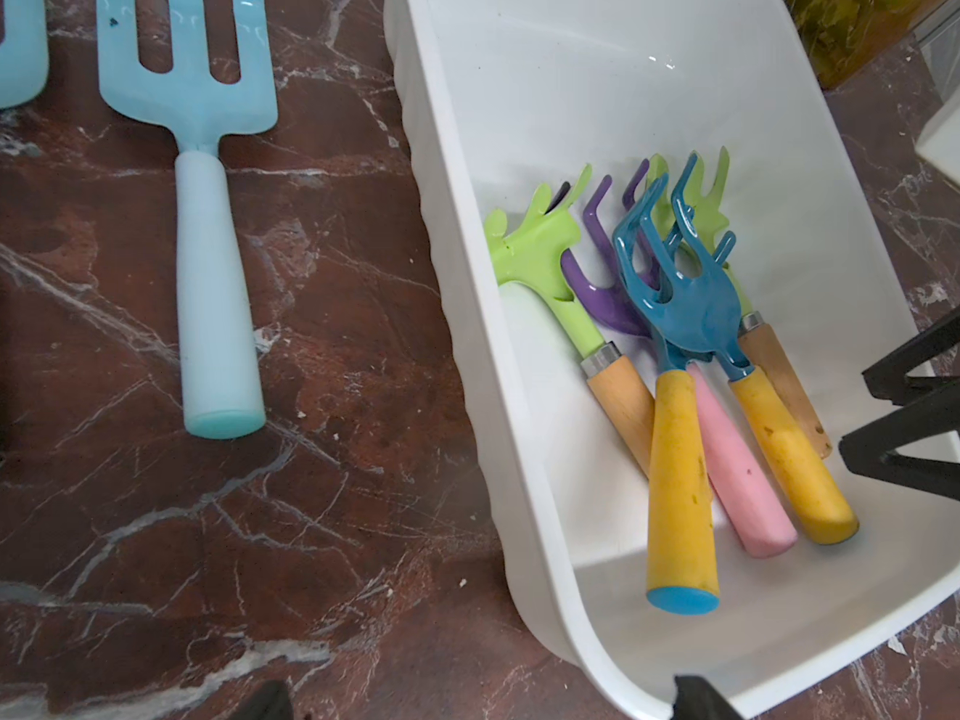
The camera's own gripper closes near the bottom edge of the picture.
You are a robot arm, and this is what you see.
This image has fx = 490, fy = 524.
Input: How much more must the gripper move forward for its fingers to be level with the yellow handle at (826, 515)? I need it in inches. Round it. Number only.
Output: 6
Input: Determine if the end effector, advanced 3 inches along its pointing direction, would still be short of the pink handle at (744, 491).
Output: Yes
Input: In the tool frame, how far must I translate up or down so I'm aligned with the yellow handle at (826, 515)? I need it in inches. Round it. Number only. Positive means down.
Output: 3
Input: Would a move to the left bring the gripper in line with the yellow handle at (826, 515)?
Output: No
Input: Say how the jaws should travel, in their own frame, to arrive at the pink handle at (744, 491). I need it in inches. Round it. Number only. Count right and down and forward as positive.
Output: 5, 2, 6
